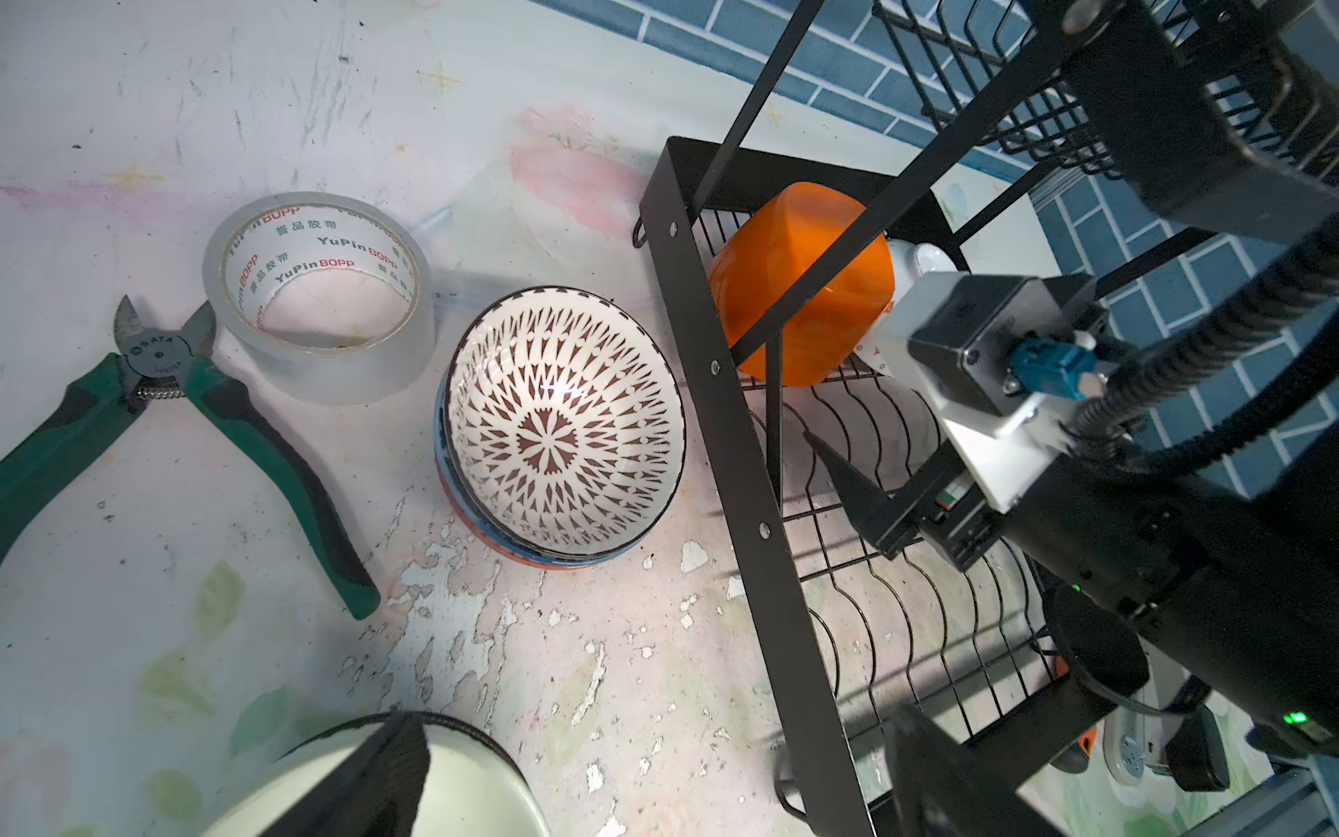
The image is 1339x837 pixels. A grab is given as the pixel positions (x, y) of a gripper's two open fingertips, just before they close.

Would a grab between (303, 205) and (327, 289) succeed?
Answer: Yes

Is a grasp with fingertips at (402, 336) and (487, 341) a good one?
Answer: No

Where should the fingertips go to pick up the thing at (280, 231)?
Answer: [[386, 309], [458, 329]]

